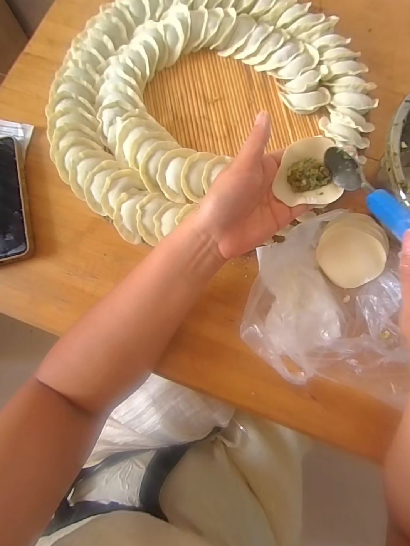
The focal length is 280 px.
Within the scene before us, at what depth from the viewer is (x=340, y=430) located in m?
0.297

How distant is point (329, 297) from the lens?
31.5 centimetres

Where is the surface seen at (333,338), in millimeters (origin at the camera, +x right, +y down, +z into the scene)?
(138, 71, 303)

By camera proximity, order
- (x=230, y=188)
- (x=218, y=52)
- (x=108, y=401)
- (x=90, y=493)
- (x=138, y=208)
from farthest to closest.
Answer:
(x=218, y=52)
(x=90, y=493)
(x=138, y=208)
(x=108, y=401)
(x=230, y=188)

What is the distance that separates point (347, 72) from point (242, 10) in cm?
17.6

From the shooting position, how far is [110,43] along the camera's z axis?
37.8cm

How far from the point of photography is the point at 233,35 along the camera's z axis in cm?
38.0

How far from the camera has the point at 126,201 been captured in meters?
0.322

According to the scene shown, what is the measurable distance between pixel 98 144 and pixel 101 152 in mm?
13

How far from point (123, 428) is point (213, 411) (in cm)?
13.2

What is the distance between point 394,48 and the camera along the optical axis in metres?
0.403

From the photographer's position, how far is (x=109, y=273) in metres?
0.337

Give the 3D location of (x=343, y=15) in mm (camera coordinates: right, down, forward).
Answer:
(203, -380, 415)

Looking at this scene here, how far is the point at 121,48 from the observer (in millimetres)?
375

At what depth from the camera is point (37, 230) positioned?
0.343 meters

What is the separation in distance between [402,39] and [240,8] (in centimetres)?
23.6

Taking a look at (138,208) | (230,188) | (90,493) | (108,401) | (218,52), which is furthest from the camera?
(218,52)

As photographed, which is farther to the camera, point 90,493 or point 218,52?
point 218,52

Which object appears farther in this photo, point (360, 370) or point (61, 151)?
point (61, 151)

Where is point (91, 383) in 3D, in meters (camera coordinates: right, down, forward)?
(-0.104, 0.101, 0.256)

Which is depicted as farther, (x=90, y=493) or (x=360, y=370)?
(x=90, y=493)

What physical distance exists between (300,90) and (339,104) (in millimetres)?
51

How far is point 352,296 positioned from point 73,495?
432mm
